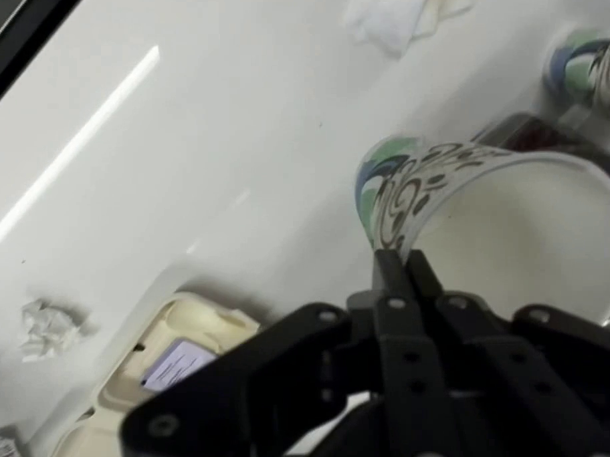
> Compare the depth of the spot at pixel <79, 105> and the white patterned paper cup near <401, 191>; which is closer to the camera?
The white patterned paper cup near <401, 191>.
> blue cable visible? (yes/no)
No.
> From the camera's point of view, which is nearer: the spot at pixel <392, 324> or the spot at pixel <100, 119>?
The spot at pixel <392, 324>.
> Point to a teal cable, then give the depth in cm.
I can't find the teal cable in this picture.
